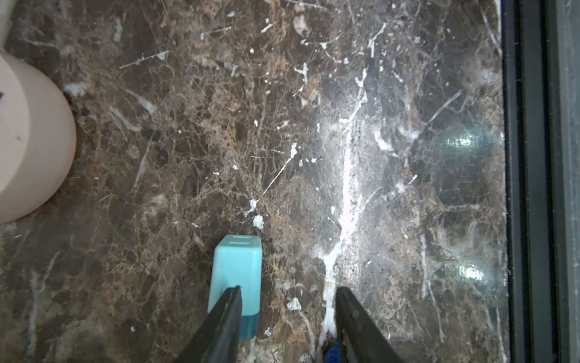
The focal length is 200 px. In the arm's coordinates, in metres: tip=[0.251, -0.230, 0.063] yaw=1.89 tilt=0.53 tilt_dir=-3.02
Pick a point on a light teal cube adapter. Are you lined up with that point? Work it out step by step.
Light teal cube adapter: at (236, 270)
Going straight down, the gripper lands at: (279, 257)
Gap right in the image ≈ -0.025 m
Gap up in the image ≈ 0.007 m (measured in the arm's xy plane; from this camera angle, the point appears below the landing spot)
Image right, in the arm's axes = (cos(yaw), sin(yaw)) = (cos(1.89), sin(1.89)) = (-0.314, 0.949)
Image up, in the arm's axes = (-sin(yaw), cos(yaw)) = (-0.949, -0.314)
Move = gap right × image right + gap up × image up = -0.025 × (-0.314, 0.949) + 0.007 × (-0.949, -0.314) = (0.001, -0.026) m
Target = tip + move = (0.251, -0.230) + (0.001, -0.026) = (0.252, -0.256) m
Distance to move = √(0.001² + (-0.026)²) = 0.026 m
Lined up (within 0.02 m)? 0.026 ≥ 0.02, so no
